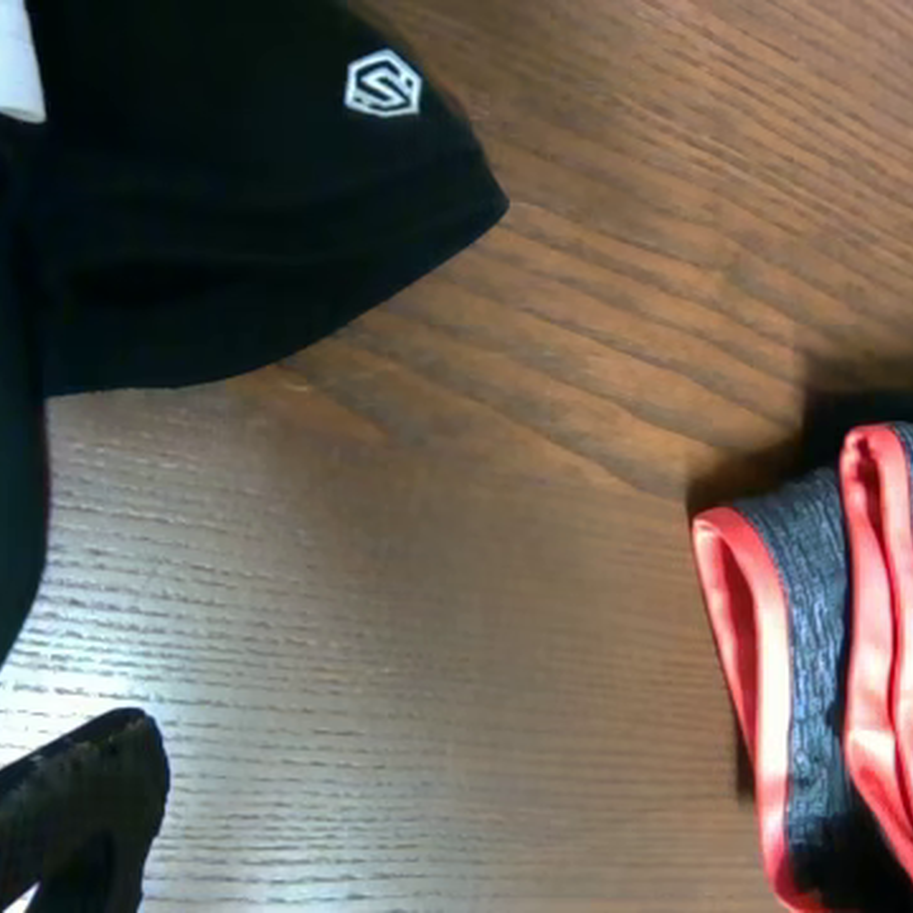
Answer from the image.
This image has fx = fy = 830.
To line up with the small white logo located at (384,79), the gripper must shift left.
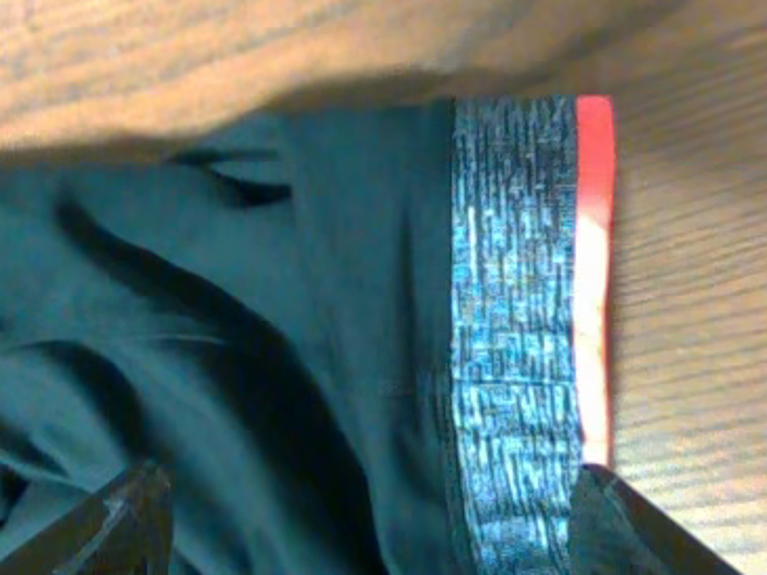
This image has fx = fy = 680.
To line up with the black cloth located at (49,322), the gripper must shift left.
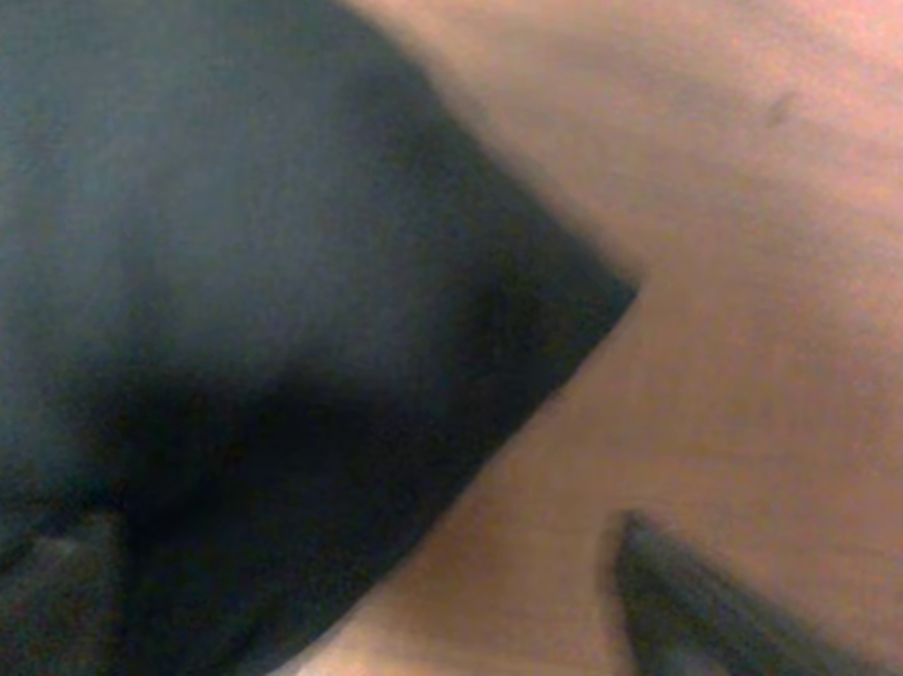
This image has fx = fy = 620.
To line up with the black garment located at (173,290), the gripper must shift left.
